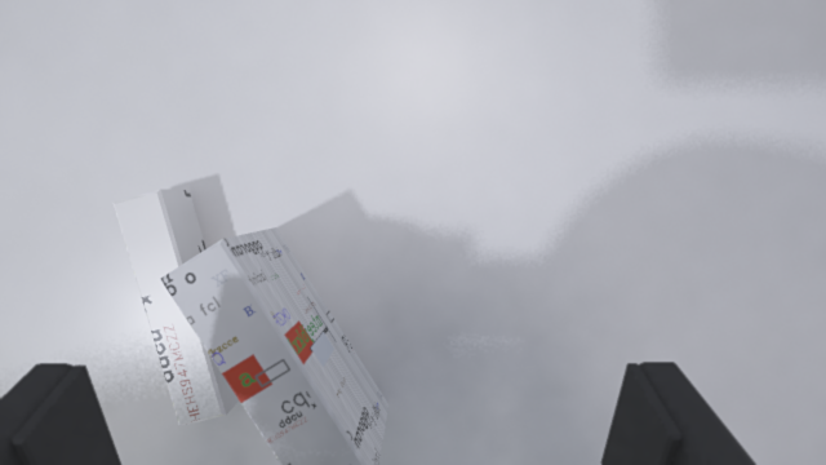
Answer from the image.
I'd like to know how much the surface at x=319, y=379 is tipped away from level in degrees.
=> 89
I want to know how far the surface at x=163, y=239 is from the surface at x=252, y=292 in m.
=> 0.040
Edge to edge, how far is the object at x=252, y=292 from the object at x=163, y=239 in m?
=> 0.006
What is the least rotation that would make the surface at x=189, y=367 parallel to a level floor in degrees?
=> 0
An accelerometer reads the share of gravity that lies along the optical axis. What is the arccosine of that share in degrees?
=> 5
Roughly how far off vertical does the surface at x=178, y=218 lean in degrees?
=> 0
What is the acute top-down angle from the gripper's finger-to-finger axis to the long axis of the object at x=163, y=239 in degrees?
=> 75
